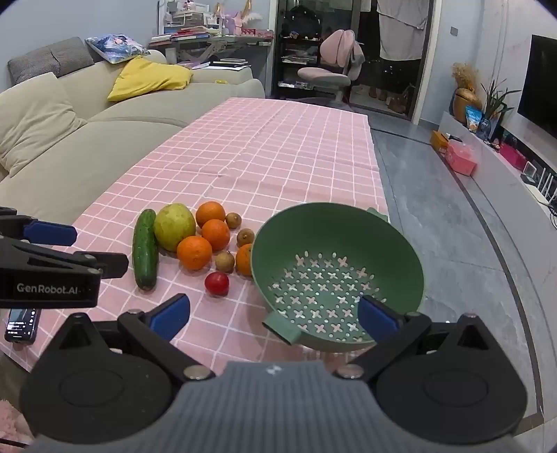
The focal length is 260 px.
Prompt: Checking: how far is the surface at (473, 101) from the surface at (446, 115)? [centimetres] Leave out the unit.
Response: 44.4

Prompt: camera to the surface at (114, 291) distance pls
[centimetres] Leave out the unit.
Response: 30.2

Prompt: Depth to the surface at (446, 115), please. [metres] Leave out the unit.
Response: 2.054

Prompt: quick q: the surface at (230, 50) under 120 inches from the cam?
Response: Yes

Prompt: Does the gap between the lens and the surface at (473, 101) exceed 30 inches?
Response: Yes

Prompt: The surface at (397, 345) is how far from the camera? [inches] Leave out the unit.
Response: 2.6

